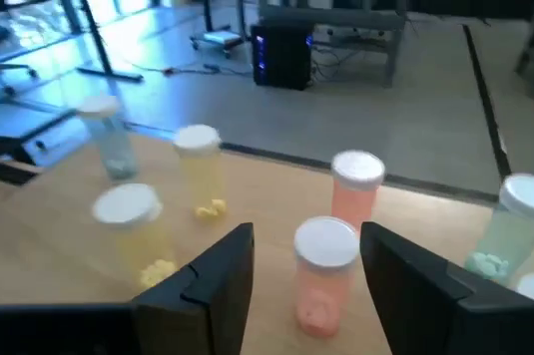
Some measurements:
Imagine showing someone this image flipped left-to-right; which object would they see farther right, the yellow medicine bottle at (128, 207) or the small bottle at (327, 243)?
the yellow medicine bottle
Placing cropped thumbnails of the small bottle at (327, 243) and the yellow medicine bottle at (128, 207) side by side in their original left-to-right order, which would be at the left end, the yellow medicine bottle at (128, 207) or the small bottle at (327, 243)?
the yellow medicine bottle
